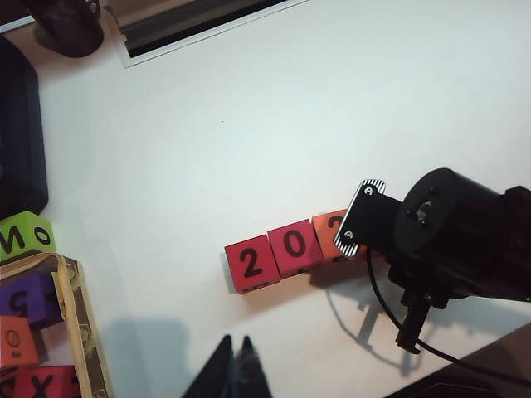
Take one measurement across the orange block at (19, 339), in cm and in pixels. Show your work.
Physical size ≈ 5.2 cm
Endpoints: (19, 317), (19, 367)
Size in pixels = 367 − 317 = 50 px
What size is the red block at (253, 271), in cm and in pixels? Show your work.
Physical size ≈ 5.6 cm
Endpoints: (244, 240), (259, 288)
Size in pixels = √((259 − 244)² + (288 − 240)²) = 50 px
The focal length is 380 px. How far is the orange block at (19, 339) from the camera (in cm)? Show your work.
Distance = focal length × physical size ÷ size in pixels = 380 × 5.2 ÷ 50 = 39.5 cm
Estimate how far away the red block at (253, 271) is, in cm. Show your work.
Distance = focal length × physical size ÷ size in pixels = 380 × 5.6 ÷ 50 = 42.6 cm
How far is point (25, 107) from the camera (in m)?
0.510
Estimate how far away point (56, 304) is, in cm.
42.8
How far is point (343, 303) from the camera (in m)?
0.446
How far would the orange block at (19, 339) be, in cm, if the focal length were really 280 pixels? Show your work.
Distance = focal length × physical size ÷ size in pixels = 280 × 5.2 ÷ 50 = 29.1 cm
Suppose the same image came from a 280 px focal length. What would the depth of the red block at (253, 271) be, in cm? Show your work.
Distance = focal length × physical size ÷ size in pixels = 280 × 5.6 ÷ 50 = 31.4 cm
